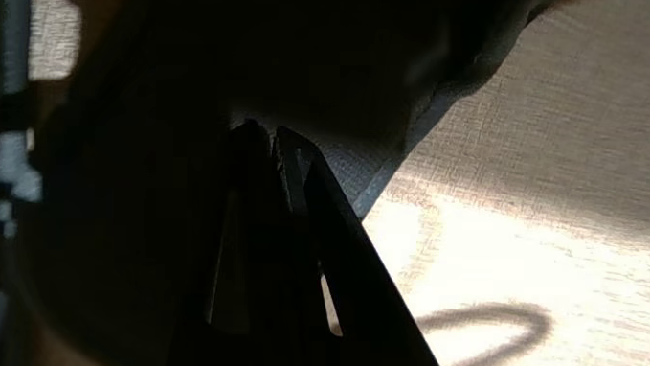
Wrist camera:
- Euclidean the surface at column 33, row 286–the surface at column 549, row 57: 159 mm
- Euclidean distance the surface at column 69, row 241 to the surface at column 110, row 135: 31 mm
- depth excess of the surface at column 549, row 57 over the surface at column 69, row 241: 37 mm
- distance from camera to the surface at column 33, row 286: 154 mm
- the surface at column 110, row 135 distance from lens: 148 mm
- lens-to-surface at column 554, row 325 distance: 228 mm
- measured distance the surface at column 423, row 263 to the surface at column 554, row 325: 60 mm
